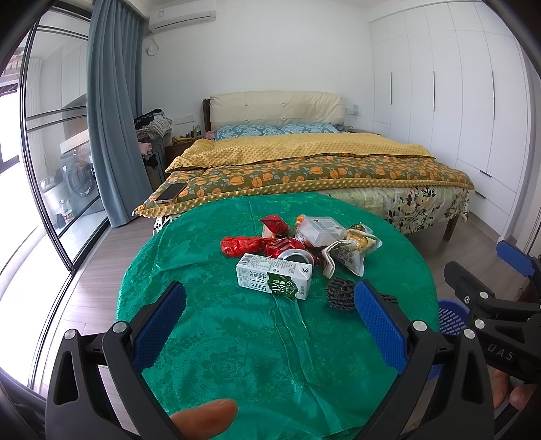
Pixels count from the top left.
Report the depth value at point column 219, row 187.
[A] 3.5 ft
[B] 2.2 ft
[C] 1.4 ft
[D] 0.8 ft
[B] 2.2 ft
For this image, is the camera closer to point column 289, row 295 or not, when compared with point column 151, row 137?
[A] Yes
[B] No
[A] Yes
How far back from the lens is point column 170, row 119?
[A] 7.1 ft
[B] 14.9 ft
[A] 7.1 ft
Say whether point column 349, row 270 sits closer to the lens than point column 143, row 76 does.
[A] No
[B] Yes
[B] Yes
